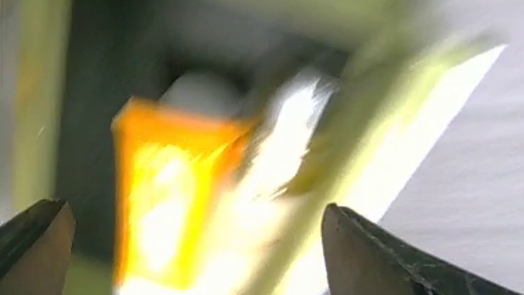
Seen from the wrist camera, the orange tube near <162, 209> is offset from the fingertips by 16 millimeters to the left.
The forward distance from the fingertips along the gripper's axis to the orange tube near <162, 209> is 48 millimeters.
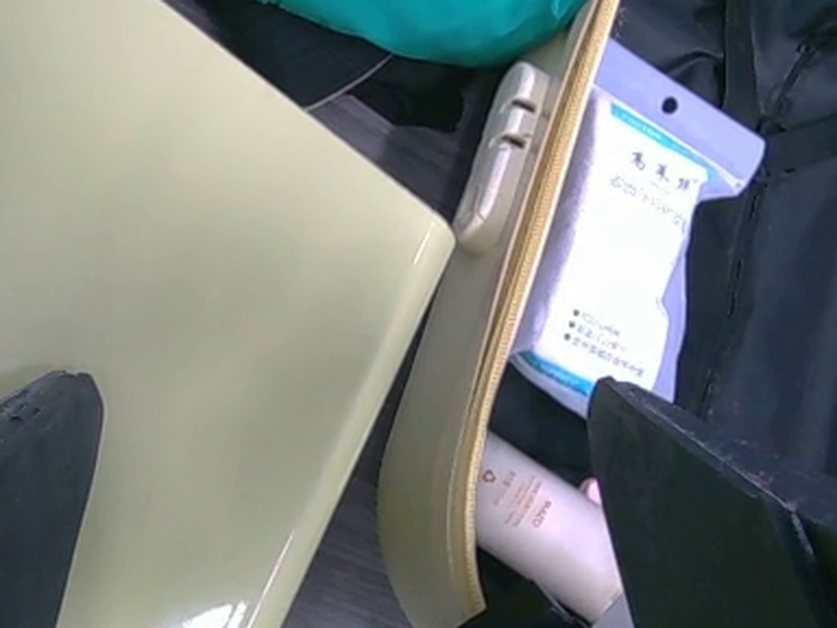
Seen from the wrist camera, the pale bottle near <546, 524> is offset from the fingertips by 77 millimeters to the right.
The forward distance from the fingertips along the gripper's axis to the pale bottle near <546, 524> is 63 millimeters.
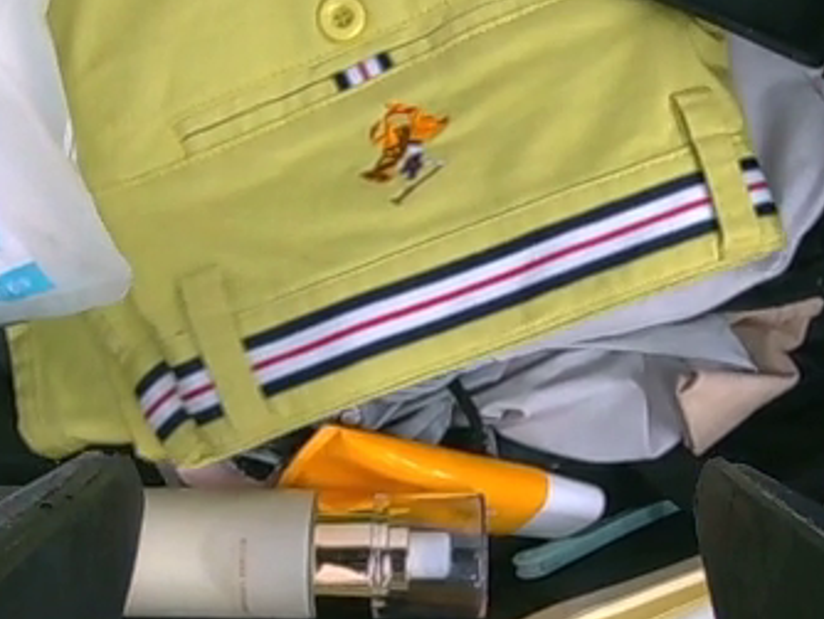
Seen from the wrist camera, the orange tube near <413, 477> is offset from the fingertips by 4 millimeters to the left.
The forward distance from the fingertips along the gripper's axis to the orange tube near <413, 477> is 94 millimeters.
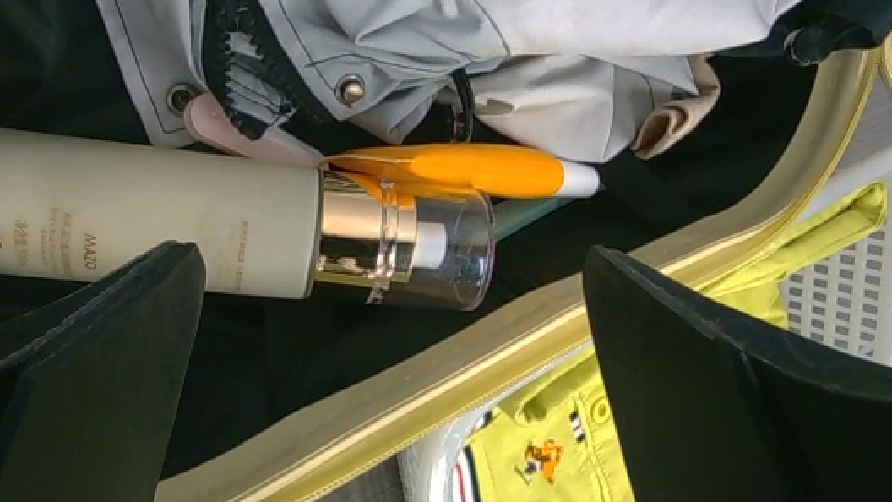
Seen from the wrist camera, the pale lotion bottle near <120, 229> is offset from the fingertips by 76 millimeters to the left.
The forward distance from the fingertips along the gripper's axis to the pale lotion bottle near <120, 229> is 24 millimeters.
